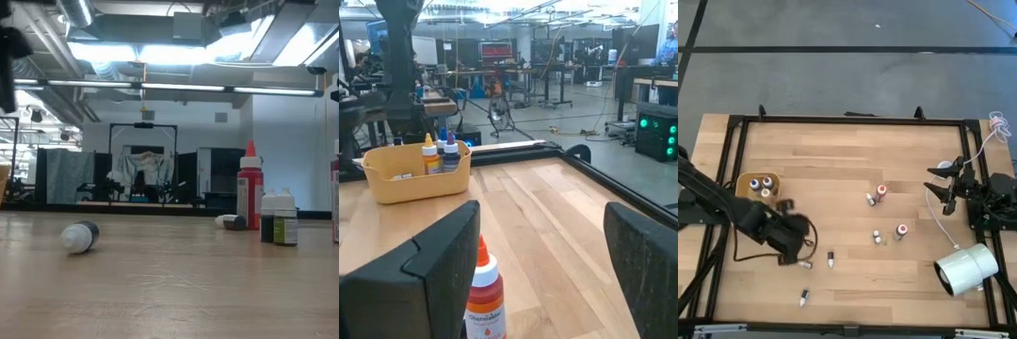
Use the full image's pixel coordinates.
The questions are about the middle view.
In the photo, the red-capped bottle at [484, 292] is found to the left of the gripper.
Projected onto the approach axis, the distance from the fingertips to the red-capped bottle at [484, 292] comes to 94 mm.
